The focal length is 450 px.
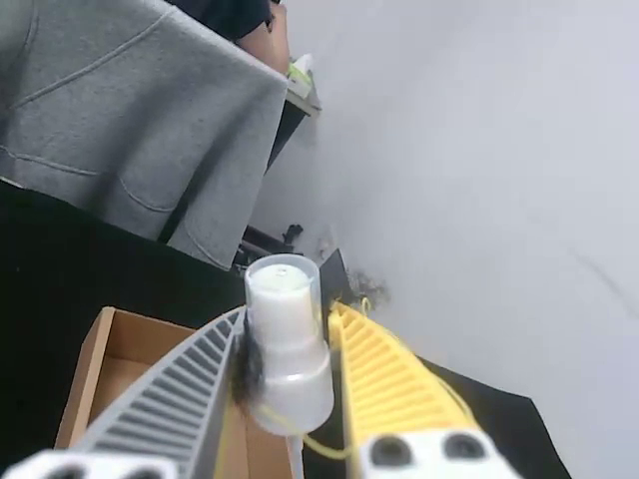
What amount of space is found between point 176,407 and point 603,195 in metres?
1.07

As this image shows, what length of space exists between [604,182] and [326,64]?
1.51 metres

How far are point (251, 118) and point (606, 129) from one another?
779 mm

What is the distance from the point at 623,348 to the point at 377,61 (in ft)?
4.53

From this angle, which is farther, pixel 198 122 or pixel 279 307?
pixel 198 122

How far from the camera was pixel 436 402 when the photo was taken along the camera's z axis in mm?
89

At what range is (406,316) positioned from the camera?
1.34m

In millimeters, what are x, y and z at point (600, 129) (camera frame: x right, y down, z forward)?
(631, -227, 990)

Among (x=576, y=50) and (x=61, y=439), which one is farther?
(x=576, y=50)

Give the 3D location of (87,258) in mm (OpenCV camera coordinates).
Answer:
(-219, 25, 450)

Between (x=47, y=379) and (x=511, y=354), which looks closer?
(x=47, y=379)

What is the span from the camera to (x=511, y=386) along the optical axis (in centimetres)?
99.4

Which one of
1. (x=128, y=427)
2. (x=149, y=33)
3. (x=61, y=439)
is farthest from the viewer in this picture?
(x=149, y=33)

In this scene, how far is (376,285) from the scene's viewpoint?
4.943 ft

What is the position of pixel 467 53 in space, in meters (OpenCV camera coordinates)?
(0.490, -0.560, 1.418)

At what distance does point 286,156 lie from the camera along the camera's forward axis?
7.294 ft

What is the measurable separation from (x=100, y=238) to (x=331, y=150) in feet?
5.05

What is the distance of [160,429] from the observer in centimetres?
8.1

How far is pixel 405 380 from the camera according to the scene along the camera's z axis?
3.73 inches

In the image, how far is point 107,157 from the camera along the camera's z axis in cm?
67.6

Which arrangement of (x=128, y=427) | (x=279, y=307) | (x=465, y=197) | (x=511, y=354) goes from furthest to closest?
(x=465, y=197)
(x=511, y=354)
(x=279, y=307)
(x=128, y=427)

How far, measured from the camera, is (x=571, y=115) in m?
1.06

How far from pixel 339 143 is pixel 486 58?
0.70 metres
